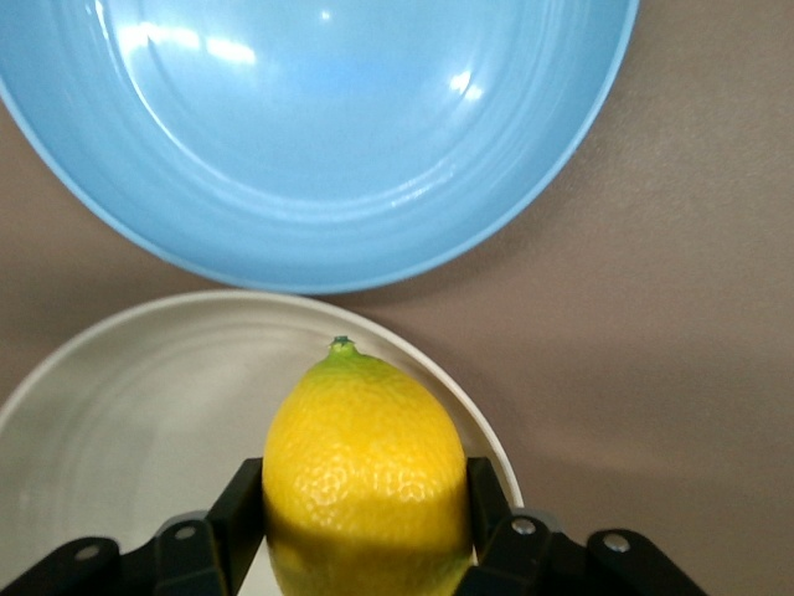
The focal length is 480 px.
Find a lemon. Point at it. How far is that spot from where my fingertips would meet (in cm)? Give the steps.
Where the fingertips would meet: at (368, 474), depth ≈ 16.4 cm
Lemon: at (365, 465), depth ≈ 11.7 cm
Ahead = object depth − fingertip depth = 11.7 − 16.4 = -4.7 cm
Right of the fingertips ≈ 0.2 cm
Down from the fingertips ≈ -1.9 cm
Distance = √(ahead² + right² + down²) = √((-4.7)² + 0.2² + (-1.9)²) = 5.1 cm
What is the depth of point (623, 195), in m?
0.16
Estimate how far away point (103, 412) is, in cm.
16.2
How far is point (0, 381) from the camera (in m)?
0.17
